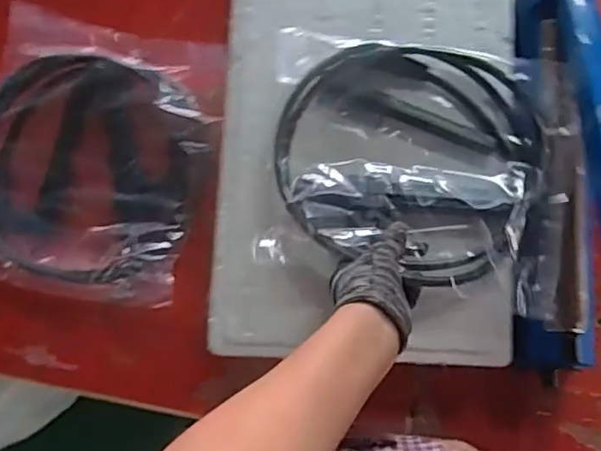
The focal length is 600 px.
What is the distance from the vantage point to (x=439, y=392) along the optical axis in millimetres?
595

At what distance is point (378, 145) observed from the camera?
58.2 centimetres

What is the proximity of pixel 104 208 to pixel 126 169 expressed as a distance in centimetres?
4.6

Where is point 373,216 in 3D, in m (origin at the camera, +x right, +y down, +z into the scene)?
(0.067, -0.008, 0.539)

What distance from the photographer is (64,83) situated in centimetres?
66.5

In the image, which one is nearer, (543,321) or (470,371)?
(543,321)

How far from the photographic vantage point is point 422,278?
0.536 meters

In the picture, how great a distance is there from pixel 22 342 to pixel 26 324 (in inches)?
0.77

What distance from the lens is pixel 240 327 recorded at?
0.568 metres

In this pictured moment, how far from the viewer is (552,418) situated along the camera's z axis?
0.592 meters

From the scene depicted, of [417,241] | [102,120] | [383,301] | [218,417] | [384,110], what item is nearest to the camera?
[218,417]

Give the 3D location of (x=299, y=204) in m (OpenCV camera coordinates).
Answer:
(0.000, -0.018, 0.531)

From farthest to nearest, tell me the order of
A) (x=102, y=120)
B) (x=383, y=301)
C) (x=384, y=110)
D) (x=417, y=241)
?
(x=102, y=120) > (x=384, y=110) > (x=417, y=241) > (x=383, y=301)

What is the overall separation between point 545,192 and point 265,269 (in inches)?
10.68

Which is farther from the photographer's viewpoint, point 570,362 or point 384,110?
point 384,110

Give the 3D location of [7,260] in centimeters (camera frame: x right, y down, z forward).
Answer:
(-28.4, 3.5, 61.0)

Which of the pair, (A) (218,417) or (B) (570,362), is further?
(B) (570,362)

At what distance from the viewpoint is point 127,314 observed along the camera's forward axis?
0.599m

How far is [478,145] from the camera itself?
1.869 feet

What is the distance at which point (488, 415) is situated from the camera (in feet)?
1.936

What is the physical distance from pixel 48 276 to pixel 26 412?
2.099 ft

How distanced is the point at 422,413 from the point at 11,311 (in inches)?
16.98

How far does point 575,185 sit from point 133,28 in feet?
1.617
